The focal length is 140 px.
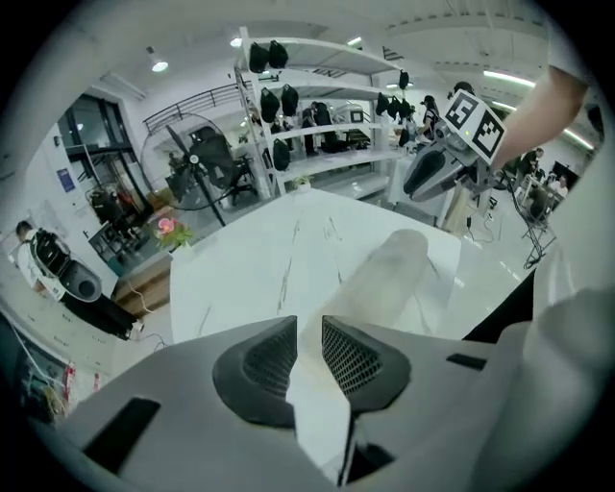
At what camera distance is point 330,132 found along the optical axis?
201.7 centimetres

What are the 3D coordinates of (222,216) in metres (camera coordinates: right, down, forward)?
(-1.125, -0.380, 1.723)

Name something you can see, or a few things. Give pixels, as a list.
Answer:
- roll (383,280)

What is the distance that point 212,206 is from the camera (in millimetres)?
1166

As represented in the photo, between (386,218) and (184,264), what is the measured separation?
2.247ft

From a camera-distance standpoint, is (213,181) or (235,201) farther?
(235,201)

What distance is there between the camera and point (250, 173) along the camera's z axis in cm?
202.5

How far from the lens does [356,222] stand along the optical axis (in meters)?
0.428

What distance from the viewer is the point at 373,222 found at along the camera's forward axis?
0.415m

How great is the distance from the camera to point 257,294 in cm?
29.7

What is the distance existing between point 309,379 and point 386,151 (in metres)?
2.772

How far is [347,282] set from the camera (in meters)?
0.273

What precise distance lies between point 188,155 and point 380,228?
4.266 feet

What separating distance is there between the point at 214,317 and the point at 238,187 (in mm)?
2232

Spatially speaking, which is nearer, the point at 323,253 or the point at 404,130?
the point at 323,253

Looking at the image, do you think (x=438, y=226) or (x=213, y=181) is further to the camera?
(x=213, y=181)

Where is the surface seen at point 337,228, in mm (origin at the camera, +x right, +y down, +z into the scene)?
(87, -52, 423)

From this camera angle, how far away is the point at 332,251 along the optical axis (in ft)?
1.170
